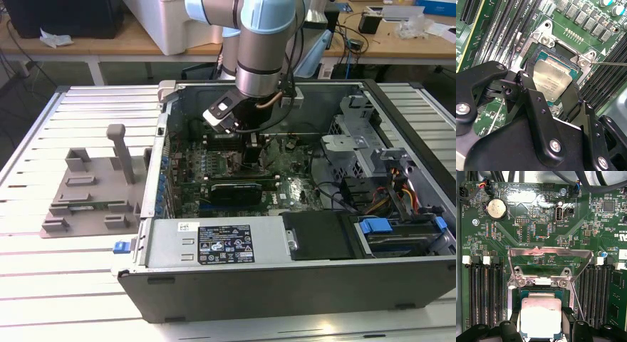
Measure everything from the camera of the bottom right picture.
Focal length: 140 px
- In this photo, does the spot at (501, 256) lie less than 0.069 m from the point the shot was taken from? Write 1 for yes and 0 for no.
= 0
- At what distance from the camera does the green motherboard at (537, 224) appear in m? Round it. Leave out the unit.
= 0.16
- What's the camera's distance to the cpu at (541, 317) in m? Round it. Leave out the unit.
= 0.15
